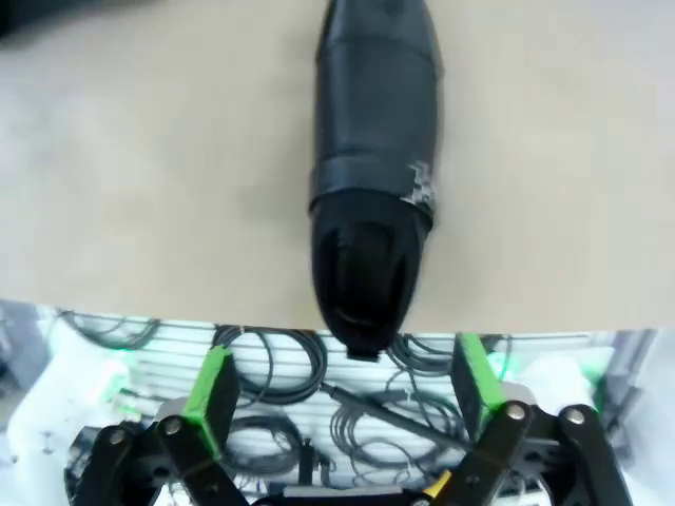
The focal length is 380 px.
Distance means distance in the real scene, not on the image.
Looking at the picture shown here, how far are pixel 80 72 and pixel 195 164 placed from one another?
14.8cm

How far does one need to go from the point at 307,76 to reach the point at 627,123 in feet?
0.895

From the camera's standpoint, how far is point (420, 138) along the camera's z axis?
8.82 inches

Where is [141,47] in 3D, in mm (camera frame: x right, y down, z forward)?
(-160, -174, 246)

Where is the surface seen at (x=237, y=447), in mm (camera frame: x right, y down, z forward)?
(-203, 370, 688)

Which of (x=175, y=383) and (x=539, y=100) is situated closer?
(x=539, y=100)

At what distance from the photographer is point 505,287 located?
331 mm

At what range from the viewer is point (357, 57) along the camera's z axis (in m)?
0.208

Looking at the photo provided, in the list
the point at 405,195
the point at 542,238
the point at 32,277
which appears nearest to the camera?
the point at 405,195

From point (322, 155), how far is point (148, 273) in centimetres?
23.2

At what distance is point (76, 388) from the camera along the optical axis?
0.506m

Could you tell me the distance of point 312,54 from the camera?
0.249 m

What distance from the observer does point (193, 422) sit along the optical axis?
97mm

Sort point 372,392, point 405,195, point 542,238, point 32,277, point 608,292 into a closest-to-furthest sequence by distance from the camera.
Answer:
point 405,195 → point 542,238 → point 608,292 → point 32,277 → point 372,392

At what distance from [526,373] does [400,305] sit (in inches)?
16.55

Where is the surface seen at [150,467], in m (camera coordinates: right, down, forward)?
(-0.053, 0.058, 0.088)

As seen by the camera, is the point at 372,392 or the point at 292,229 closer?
the point at 292,229

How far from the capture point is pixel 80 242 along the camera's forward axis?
33.7 centimetres

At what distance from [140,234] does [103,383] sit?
1.281 ft

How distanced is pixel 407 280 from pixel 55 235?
367 mm

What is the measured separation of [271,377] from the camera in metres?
0.577

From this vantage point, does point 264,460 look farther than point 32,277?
Yes

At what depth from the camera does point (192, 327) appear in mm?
557
